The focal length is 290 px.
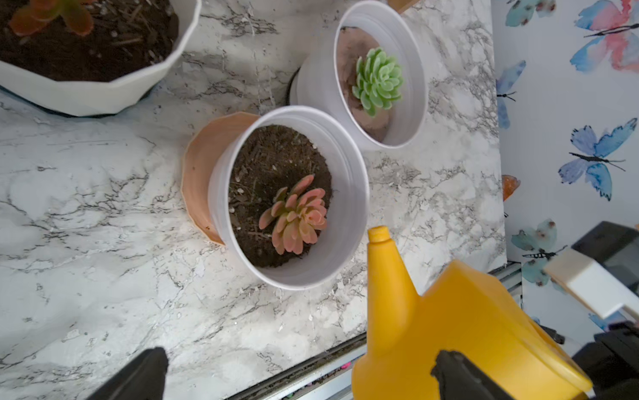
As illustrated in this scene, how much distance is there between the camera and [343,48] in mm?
290

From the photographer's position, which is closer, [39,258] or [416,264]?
[39,258]

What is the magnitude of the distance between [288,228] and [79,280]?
180 mm

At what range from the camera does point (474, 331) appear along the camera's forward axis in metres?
0.181

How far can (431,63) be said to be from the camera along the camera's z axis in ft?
1.762

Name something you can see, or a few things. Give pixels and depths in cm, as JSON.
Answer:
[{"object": "tilted yellow watering can", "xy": [464, 340], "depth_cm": 18.3}]

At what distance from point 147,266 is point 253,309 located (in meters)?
0.121

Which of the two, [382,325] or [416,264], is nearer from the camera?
[382,325]

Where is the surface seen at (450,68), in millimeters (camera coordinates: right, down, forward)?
(252, -238, 577)

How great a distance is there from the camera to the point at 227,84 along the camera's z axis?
0.306 meters

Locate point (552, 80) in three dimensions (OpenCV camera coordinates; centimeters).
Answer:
(51.0, -24.7, 67.0)

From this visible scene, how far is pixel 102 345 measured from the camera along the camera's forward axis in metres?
0.235

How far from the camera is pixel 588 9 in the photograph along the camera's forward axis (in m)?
0.618

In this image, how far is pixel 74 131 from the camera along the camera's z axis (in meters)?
0.225

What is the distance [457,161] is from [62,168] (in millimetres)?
606

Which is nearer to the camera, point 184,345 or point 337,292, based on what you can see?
point 184,345

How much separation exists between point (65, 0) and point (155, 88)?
0.117 meters

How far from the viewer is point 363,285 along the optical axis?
16.68 inches
